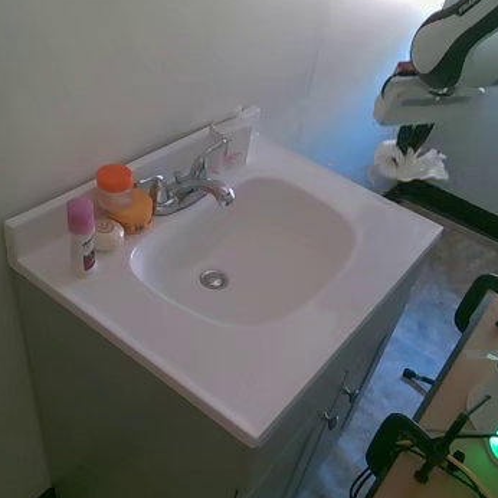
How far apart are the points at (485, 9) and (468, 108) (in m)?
0.319
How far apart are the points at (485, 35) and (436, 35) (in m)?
0.067
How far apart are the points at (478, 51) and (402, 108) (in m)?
0.197
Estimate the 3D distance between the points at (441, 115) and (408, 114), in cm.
7.1
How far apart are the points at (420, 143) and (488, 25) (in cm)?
34.6
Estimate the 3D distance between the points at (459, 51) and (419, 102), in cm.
21.4
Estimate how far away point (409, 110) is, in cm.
95.3
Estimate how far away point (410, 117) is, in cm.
96.6
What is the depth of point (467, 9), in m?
0.715
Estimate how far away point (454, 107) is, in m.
0.981
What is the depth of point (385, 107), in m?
0.934
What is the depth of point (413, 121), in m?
0.976
